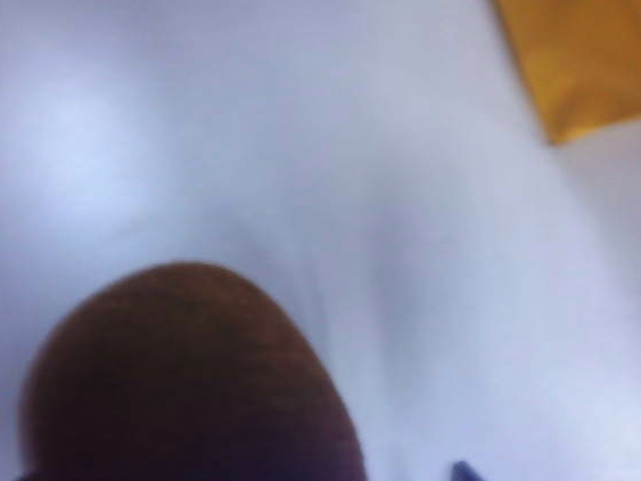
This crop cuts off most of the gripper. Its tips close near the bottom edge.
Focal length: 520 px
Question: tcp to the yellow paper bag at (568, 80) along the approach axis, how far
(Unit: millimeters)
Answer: Around 90 mm to go.

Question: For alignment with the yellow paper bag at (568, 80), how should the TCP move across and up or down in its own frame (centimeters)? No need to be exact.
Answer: It's 8 cm right and 5 cm up in the gripper's frame.

